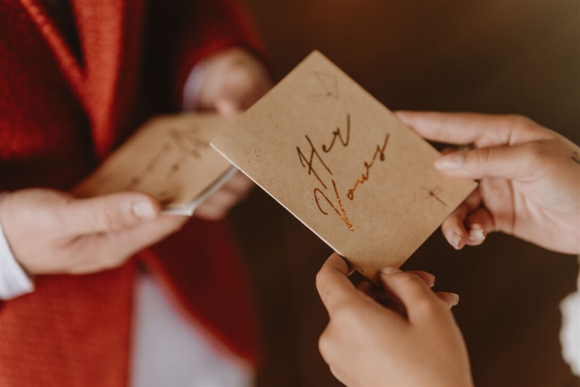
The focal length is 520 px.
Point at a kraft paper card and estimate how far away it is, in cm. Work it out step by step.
Position in the image: (344, 167)
Edges: (258, 102), (432, 232)
Size in pixels = sqrt((432 - 258)**2 + (232 - 102)**2) = 217 px
Physical size ~ 13.2 cm
Distance from the camera = focal length * physical size / size in pixels = 520 * 13.2 / 217 = 31.6 cm
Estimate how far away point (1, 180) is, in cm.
37.6
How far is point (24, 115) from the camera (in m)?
0.36
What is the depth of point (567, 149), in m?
0.34
